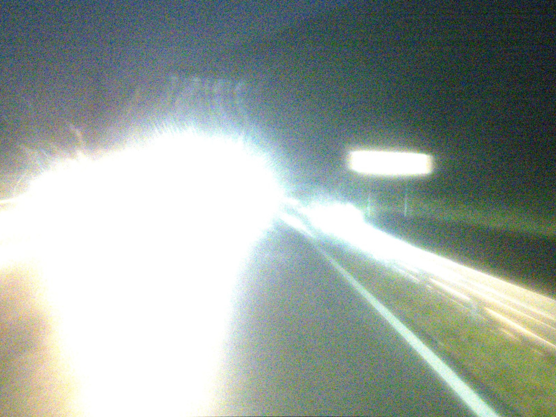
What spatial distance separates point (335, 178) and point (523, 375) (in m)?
24.2

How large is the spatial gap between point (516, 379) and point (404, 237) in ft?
66.6

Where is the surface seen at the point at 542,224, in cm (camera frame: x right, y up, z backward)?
(464, -28, -2080)

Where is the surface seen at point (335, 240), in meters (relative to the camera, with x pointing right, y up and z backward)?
(1.61, -0.89, -33.51)

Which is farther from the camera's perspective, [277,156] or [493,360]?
[277,156]

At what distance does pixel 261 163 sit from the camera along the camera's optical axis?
3343 centimetres

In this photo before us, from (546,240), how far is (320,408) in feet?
37.8

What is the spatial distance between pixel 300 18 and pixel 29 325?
69.1 ft

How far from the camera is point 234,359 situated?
34.7 ft

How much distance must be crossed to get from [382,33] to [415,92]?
1868 mm

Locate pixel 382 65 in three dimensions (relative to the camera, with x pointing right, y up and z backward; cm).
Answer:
(291, 397, -3316)

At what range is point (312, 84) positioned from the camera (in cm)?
3341

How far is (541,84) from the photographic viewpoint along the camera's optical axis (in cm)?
2708

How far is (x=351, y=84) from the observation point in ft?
109

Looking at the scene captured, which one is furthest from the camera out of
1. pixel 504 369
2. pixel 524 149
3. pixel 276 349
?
pixel 524 149

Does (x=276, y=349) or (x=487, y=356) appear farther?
(x=276, y=349)

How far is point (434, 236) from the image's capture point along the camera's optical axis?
27.9m

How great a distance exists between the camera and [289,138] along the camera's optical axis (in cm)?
3349

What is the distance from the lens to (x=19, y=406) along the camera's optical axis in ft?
27.1

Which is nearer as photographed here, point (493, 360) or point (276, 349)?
point (493, 360)

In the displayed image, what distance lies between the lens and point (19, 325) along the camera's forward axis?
43.3 feet

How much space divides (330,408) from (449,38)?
25907 mm

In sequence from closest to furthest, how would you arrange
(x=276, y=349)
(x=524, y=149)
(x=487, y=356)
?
(x=487, y=356) < (x=276, y=349) < (x=524, y=149)
